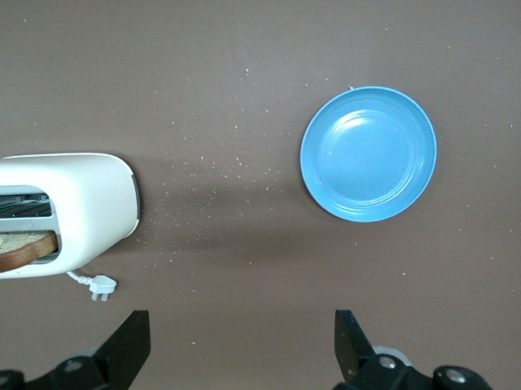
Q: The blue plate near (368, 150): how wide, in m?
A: roughly 0.198 meters
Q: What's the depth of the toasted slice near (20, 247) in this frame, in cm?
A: roughly 30.4 centimeters
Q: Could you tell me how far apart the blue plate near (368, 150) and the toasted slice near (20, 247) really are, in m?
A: roughly 0.447 meters
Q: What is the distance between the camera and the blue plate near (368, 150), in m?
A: roughly 0.476 meters
